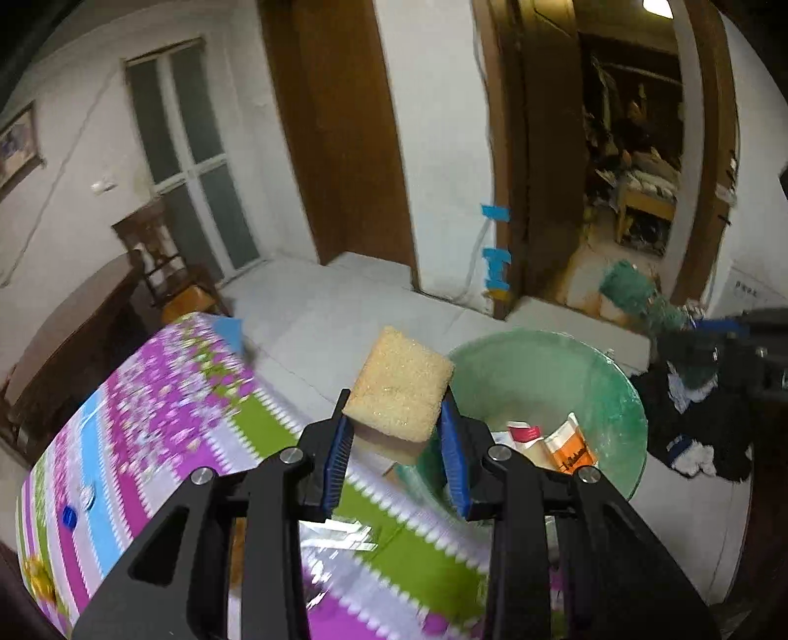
<question>0.05 m wide hole, the yellow sponge at pixel (398, 392) pass or not</question>
<answer>Yes</answer>
<question>What is the longest dimension of the yellow sponge at pixel (398, 392)? In m, please. Round it.</question>
<answer>0.05</answer>
<question>How far is the yellow sponge at pixel (398, 392) from me, looking through this camera? In m, please. Round it.</question>
<answer>0.11</answer>
<question>The yellow sponge at pixel (398, 392) is how far from the green trash bin at pixel (523, 376)? In m, please. Round it.</question>
<answer>0.29</answer>
